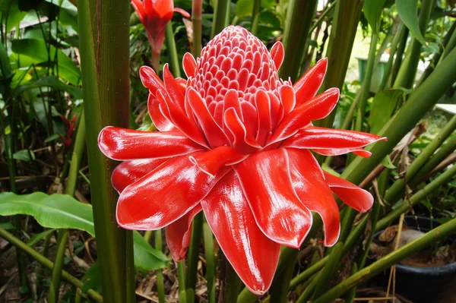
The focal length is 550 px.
Depth reading at the pointed red petal @ [241, 235], in centimeters?
Maybe 31.0 centimeters.
If I'm looking through this camera, how far away is the surface at [255, 182], in centimeters?
31.8 centimeters or so.
Looking at this photo, what's the depth of the surface at [238, 44], in centimeters?
The surface at [238, 44] sits about 34.8 centimeters away.
Q: distance between the surface at [238, 44] and the pointed red petal @ [241, 235], in centimeters?
Looks like 12.2 centimeters.
Estimate the distance between the camera and the surface at [255, 108]. Report lengths in centimeters.
That's 33.6 centimeters.
What's the camera depth reading for the surface at [308, 93], in centimeters?
Close to 36.3 centimeters.
Give me the direct distance from the surface at [255, 108] to the surface at [308, 93]. Report lengths in centimeters.
approx 4.7 centimeters
